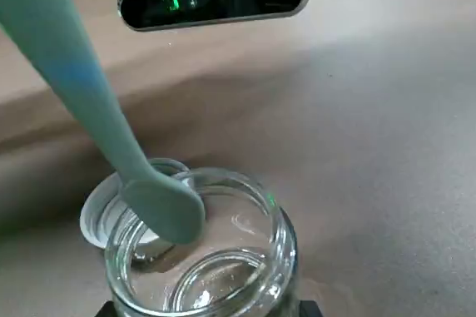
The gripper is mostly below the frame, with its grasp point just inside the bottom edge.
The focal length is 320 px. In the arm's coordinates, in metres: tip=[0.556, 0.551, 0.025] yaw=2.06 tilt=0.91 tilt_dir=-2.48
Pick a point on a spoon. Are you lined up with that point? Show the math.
Spoon: pixel (90, 101)
Going straight down, the gripper lands at: (214, 307)
Error right in the image ≈ -0.021 m
Error up in the image ≈ 0.033 m
Image right, in the arm's axes = (cos(yaw), sin(yaw)) = (cos(2.06), sin(2.06)) = (-0.470, 0.883)
Image up, in the arm's axes = (-sin(yaw), cos(yaw)) = (-0.883, -0.470)
Move = error right * image right + error up * image up = -0.021 * (-0.470, 0.883) + 0.033 * (-0.883, -0.470) = (-0.019, -0.034) m
Target = tip + move = (0.556, 0.551) + (-0.019, -0.034) = (0.537, 0.517) m
Distance to move = sqrt((-0.019)^2 + (-0.034)^2) = 0.039 m
Lined up (within 0.02 m)? 0.039 >= 0.02, so no
